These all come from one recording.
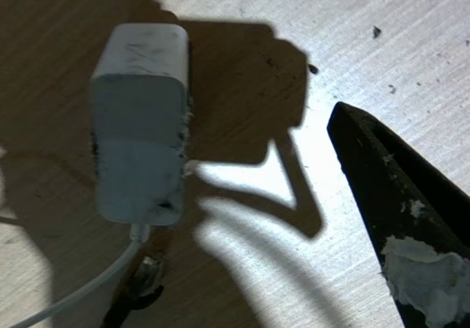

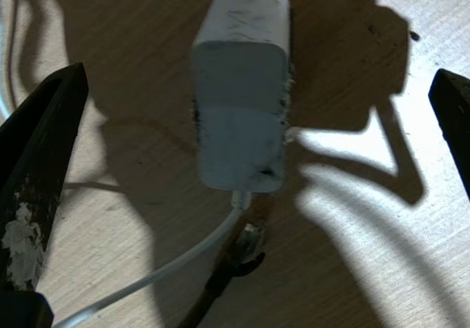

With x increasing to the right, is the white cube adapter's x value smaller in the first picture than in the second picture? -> Yes
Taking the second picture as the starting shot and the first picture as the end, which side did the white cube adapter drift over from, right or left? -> Right
